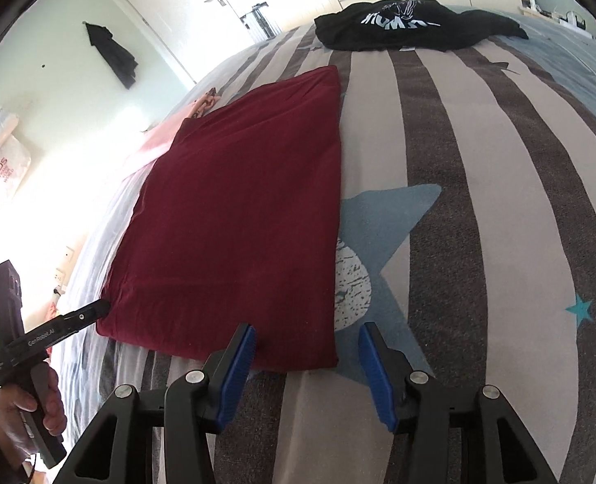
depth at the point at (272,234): 16.8 centimeters
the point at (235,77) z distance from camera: 54.8 centimeters
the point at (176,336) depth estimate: 15.9 centimeters
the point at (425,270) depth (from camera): 11.7 centimeters
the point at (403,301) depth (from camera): 11.4 centimeters
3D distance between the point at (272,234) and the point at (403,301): 9.4 centimeters
